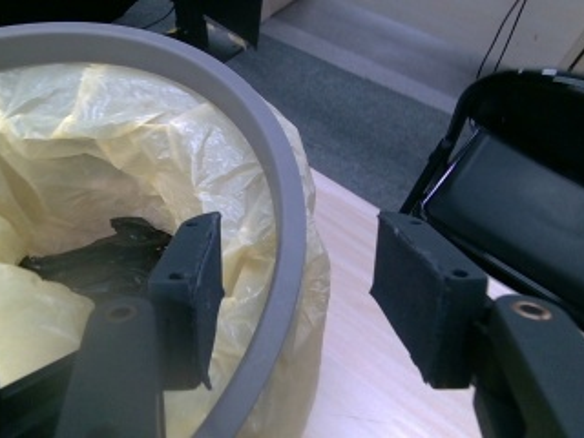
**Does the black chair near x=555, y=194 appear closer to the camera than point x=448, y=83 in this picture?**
yes

